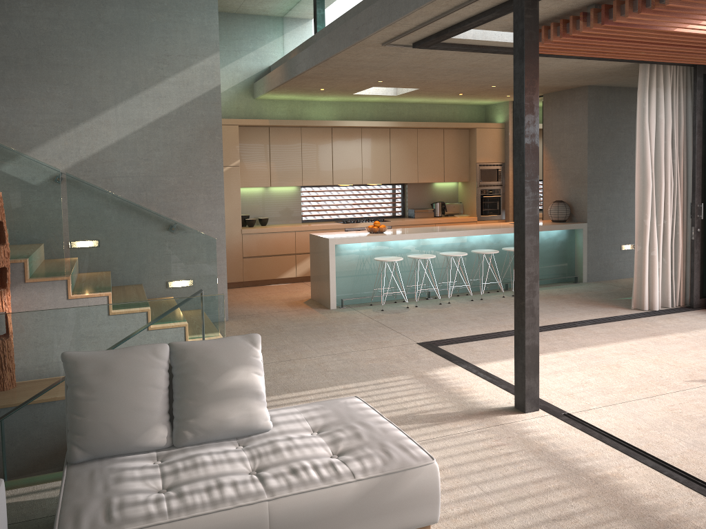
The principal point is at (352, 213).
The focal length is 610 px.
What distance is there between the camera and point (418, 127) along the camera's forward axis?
1048 centimetres

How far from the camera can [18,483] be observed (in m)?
3.36

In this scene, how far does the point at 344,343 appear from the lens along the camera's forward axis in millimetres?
6134

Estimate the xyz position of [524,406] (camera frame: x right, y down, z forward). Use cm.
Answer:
(120, 135, 427)

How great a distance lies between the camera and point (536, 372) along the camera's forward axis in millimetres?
4277

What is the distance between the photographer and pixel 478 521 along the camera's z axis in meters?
2.96

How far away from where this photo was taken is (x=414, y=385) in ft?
16.0

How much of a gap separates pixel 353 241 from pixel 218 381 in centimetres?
482

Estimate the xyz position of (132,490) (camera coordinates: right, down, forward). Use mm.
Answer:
(-918, 1150, 2531)

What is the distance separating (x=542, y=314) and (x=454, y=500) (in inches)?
174

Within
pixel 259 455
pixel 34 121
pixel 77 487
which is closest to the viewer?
pixel 77 487

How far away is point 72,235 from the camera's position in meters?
5.33

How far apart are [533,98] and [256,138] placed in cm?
604

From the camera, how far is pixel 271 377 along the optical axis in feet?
16.9

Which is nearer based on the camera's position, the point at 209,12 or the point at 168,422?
the point at 168,422

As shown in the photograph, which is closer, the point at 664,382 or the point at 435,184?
the point at 664,382

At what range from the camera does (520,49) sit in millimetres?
4145

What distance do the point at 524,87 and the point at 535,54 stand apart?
24cm

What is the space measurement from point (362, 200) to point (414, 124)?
1631mm

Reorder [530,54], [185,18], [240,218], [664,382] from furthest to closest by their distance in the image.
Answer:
[240,218]
[185,18]
[664,382]
[530,54]

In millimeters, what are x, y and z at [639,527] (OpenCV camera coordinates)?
(1351, 1485, 2874)

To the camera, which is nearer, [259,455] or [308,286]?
[259,455]

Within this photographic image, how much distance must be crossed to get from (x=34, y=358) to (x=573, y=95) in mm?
8279
